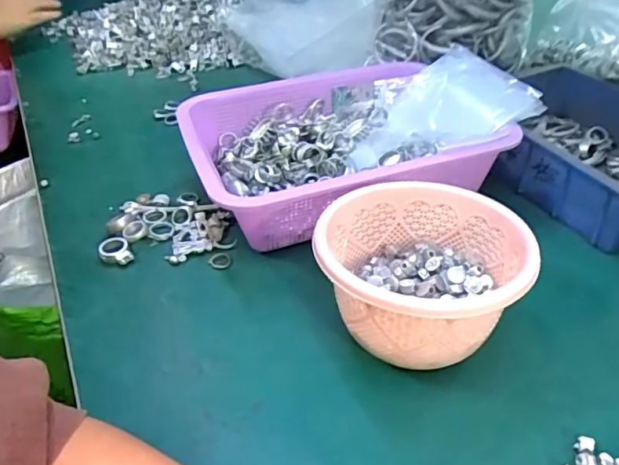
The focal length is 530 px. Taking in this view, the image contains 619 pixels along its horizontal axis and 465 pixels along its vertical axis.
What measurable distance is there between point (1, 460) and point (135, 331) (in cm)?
18.0

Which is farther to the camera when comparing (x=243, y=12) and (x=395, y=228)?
(x=243, y=12)

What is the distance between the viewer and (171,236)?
51.2 centimetres

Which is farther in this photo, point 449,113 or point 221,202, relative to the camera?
point 449,113

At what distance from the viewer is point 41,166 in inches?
24.29

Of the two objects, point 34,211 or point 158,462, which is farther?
point 34,211

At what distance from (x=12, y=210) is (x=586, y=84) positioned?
28.53 inches

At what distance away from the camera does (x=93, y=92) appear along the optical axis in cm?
78.8

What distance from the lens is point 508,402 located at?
1.185 ft

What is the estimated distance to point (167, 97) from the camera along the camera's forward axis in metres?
0.767

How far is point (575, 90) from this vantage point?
0.618m

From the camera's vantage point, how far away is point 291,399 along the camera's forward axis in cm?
37.2

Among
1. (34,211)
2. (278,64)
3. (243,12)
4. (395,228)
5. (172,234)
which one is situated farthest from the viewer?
(243,12)

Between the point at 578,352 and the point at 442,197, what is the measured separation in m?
0.155

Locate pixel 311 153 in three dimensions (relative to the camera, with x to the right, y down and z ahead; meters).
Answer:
(0.002, -0.085, 0.569)

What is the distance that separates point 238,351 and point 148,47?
62.9cm

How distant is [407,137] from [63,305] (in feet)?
1.170

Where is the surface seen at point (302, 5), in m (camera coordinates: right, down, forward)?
(-0.011, -0.372, 0.863)

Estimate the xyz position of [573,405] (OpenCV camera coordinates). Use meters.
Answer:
(0.181, 0.118, 0.358)

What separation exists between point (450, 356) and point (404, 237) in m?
0.118

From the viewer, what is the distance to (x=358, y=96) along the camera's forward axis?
0.629 meters

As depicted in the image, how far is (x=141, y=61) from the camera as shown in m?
0.843

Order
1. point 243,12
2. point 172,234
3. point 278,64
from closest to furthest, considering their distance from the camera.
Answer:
1. point 172,234
2. point 278,64
3. point 243,12
